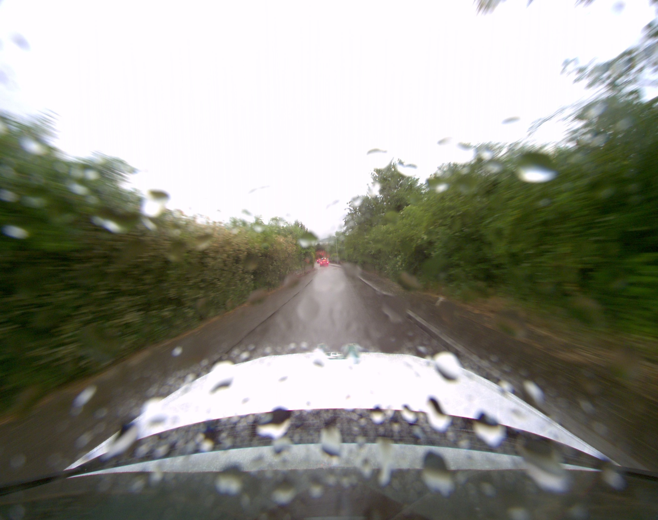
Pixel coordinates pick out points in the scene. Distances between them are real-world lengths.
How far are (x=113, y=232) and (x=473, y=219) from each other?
24.2 ft

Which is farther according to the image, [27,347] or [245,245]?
[245,245]

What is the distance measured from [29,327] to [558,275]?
707cm

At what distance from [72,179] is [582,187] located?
6.30m

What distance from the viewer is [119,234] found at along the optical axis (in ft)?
11.3

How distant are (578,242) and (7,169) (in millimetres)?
6402

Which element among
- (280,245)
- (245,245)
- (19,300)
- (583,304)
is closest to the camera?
(19,300)

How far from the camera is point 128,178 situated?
10.4 ft

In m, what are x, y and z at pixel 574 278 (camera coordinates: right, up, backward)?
(3.74, -0.31, -3.83)

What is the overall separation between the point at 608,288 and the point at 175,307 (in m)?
7.23

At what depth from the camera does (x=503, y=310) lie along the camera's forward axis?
15.7ft

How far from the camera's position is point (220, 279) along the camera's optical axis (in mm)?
7127

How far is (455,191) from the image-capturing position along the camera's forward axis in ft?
19.3

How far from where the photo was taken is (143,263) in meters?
3.81

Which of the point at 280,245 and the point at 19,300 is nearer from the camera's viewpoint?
the point at 19,300

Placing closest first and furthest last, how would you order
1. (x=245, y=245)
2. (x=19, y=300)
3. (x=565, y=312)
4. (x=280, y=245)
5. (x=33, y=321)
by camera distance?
(x=19, y=300) → (x=33, y=321) → (x=565, y=312) → (x=245, y=245) → (x=280, y=245)

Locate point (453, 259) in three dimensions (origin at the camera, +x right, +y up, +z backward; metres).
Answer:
(3.18, -0.03, -6.54)

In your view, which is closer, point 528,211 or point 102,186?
point 102,186

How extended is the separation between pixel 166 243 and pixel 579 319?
21.9ft

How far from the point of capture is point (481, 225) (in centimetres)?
565

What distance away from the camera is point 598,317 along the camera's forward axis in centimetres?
347

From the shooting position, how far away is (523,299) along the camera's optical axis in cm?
487

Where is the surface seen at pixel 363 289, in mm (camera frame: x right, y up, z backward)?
(1582, -1623, -13100)
